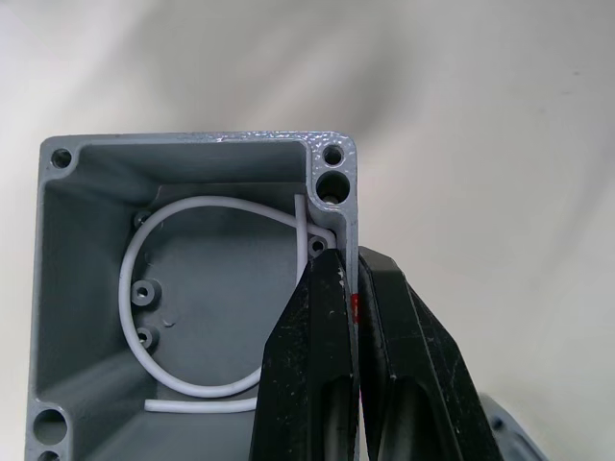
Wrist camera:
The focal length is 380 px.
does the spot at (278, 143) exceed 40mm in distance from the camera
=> Yes.
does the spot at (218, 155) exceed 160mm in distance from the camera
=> No.
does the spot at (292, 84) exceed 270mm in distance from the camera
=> No.
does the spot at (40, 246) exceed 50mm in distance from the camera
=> Yes.
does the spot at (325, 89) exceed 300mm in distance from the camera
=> No.
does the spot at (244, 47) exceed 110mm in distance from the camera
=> Yes.
